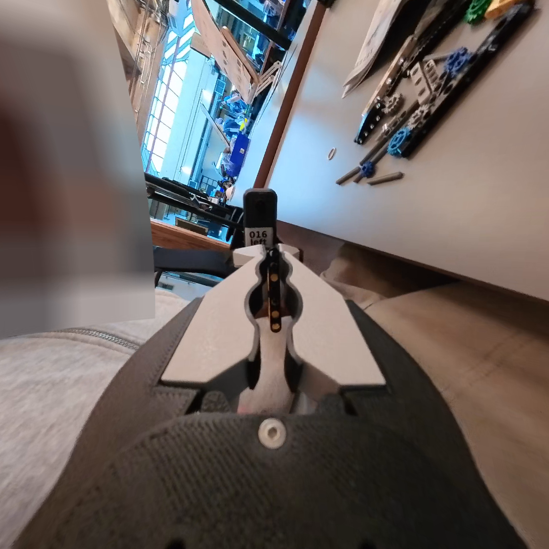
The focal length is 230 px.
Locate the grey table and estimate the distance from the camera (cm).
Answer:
(386, 222), 18.4 cm

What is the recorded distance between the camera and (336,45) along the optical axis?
459mm

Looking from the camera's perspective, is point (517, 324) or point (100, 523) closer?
point (100, 523)

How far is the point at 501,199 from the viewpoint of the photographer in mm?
113

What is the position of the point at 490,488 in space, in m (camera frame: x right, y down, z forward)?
(0.102, 0.101, 0.108)

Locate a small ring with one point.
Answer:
(332, 153)

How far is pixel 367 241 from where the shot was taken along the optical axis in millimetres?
198

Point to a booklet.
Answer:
(371, 44)

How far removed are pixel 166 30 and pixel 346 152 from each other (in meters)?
7.11

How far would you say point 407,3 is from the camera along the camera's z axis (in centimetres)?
24.3

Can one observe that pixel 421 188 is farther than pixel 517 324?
Yes

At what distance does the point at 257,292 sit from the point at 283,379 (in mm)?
155

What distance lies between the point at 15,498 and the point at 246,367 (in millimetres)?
156

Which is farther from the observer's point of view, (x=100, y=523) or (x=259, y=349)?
(x=259, y=349)

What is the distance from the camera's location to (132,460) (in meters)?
0.05

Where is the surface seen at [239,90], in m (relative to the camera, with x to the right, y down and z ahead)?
(-0.191, -1.012, 1.265)

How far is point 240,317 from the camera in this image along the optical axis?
0.09m

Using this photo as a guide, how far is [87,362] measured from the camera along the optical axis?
0.641ft

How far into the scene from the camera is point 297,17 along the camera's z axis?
223.1cm

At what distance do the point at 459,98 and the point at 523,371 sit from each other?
0.17 m
